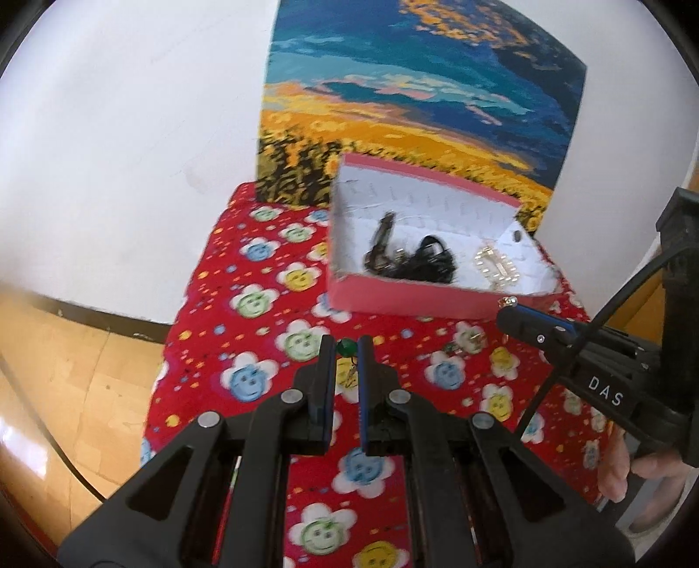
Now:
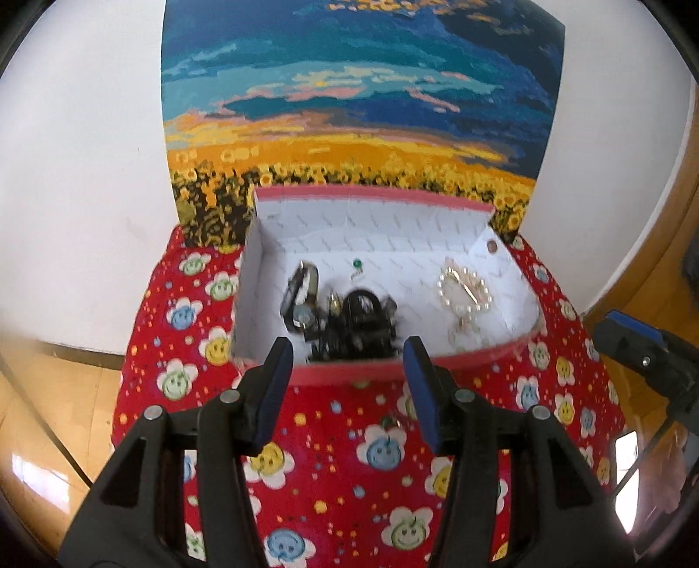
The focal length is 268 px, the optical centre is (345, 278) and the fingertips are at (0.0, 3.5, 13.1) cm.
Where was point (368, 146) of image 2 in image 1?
[431, 140]
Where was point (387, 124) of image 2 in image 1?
[447, 126]
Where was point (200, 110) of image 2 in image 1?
[301, 82]
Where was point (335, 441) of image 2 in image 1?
[408, 361]
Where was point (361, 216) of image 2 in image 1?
[420, 195]
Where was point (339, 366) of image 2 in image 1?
[422, 284]
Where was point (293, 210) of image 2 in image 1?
[369, 179]
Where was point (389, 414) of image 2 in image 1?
[449, 344]
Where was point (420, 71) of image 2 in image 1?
[475, 90]
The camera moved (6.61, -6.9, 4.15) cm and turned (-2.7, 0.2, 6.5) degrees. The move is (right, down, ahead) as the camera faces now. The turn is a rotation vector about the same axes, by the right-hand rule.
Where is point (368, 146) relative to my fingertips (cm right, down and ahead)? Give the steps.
Same point in image 1: (431, 140)
Lens distortion: too large to triangulate
Depth ≈ 25.8 cm
Right of the camera ≈ 2.5 cm
Down from the camera ≈ -14.0 cm
Offset = (right, down, depth) - fingertips = (2.5, -14.0, 25.8) - (0.0, 3.5, 13.1) = (2.5, -17.5, 12.7) cm
Would the fingertips close on that exact spot? no
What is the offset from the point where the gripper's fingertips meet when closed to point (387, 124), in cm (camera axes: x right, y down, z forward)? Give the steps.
Same point in image 1: (447, 126)
Lens distortion: too large to triangulate
Depth ≈ 24.4 cm
Right of the camera ≈ 4.4 cm
Down from the camera ≈ -16.1 cm
Offset = (right, down, depth) - fingertips = (4.4, -16.1, 24.4) - (0.0, 3.5, 13.1) = (4.4, -19.6, 11.3) cm
Would the fingertips close on that exact spot? no
